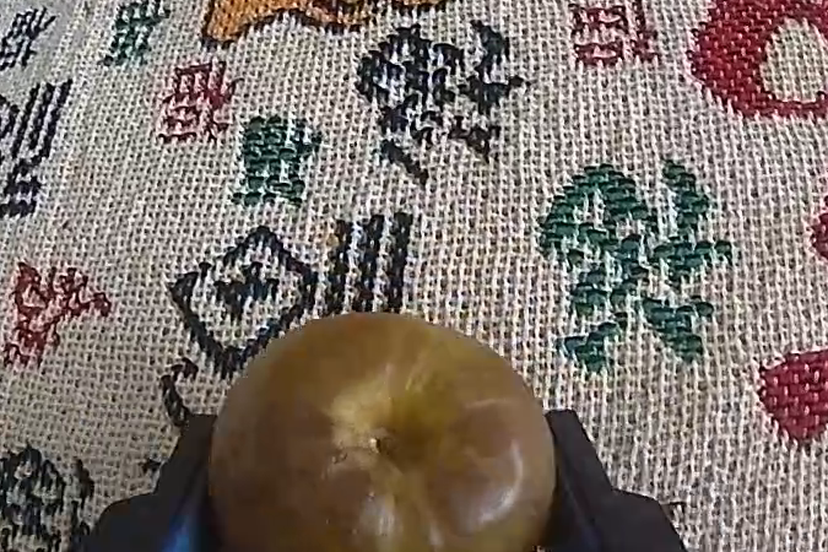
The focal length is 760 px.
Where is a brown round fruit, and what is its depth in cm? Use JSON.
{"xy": [382, 461], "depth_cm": 9.0}
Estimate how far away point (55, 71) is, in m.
0.185
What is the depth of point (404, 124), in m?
0.154
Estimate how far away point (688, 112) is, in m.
0.139
